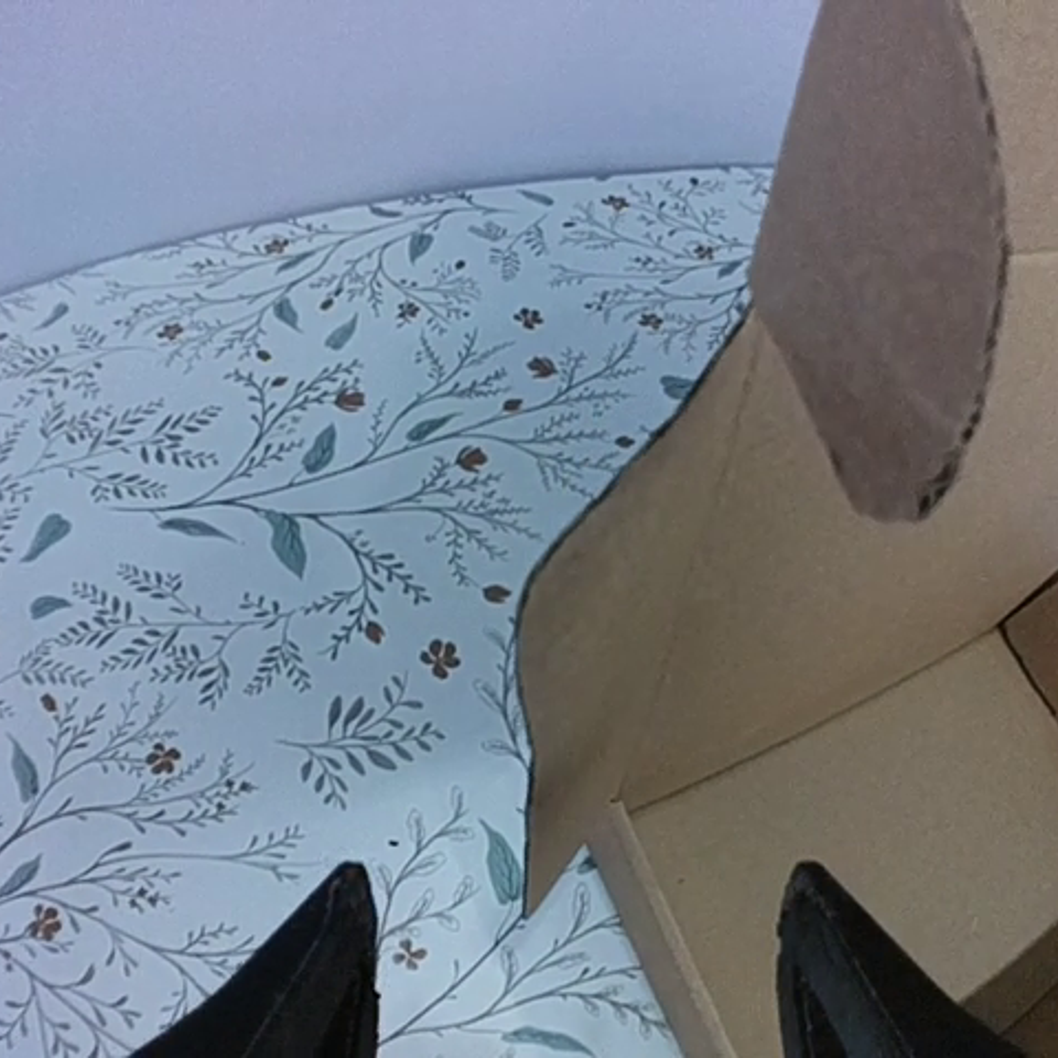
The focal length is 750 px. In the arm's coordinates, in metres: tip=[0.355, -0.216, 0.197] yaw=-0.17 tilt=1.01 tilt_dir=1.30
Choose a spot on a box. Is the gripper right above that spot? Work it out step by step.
Box: at (796, 651)
Going straight down, the gripper lands at: (496, 932)
Error right in the image ≈ 0.085 m
Error up in the image ≈ 0.083 m
Image right, in the arm's axes = (cos(yaw), sin(yaw)) = (cos(-0.17), sin(-0.17)) = (0.986, -0.169)
Image up, in the arm's axes = (-sin(yaw), cos(yaw)) = (0.169, 0.986)
Move = error right · image right + error up · image up = 0.085 · (0.986, -0.169) + 0.083 · (0.169, 0.986) = (0.098, 0.067) m
Goal = tip + move = (0.355, -0.216) + (0.098, 0.067) = (0.453, -0.149) m
Distance to move = √(0.098² + 0.067²) = 0.119 m
Lined up (within 0.02 m)? 0.119 ≥ 0.02, so no
